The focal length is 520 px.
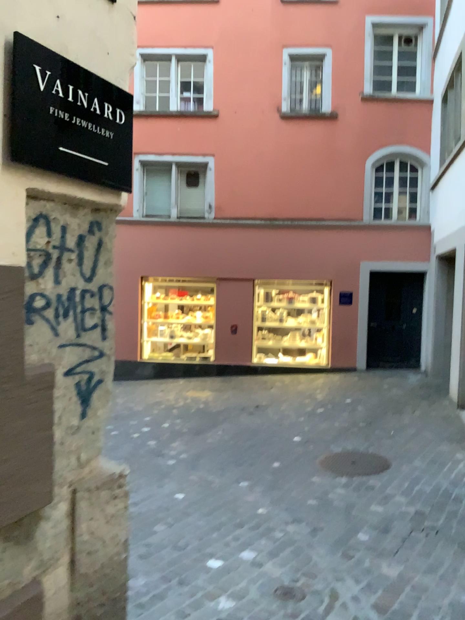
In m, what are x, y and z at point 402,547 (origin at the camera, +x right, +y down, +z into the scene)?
(1.15, 1.64, 3.48)

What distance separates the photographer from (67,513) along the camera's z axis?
2.00 meters

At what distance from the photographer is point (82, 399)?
2.08 m

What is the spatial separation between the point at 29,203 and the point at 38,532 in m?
1.18

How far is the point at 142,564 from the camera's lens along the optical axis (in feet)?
10.3

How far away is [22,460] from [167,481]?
3208 mm

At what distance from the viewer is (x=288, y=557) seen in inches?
131

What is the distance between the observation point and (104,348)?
218cm

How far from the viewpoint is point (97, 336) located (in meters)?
2.14

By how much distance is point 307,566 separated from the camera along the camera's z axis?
3199 millimetres

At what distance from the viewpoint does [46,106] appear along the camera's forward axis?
1.71 metres

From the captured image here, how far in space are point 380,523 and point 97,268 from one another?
9.85ft

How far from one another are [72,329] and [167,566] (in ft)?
6.15

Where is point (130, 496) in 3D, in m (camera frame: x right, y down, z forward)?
(-0.86, 1.64, 4.40)

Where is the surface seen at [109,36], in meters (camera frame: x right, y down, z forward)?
(-0.48, -1.05, 2.03)

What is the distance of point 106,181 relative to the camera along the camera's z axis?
201cm

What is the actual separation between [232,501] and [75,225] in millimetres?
3063
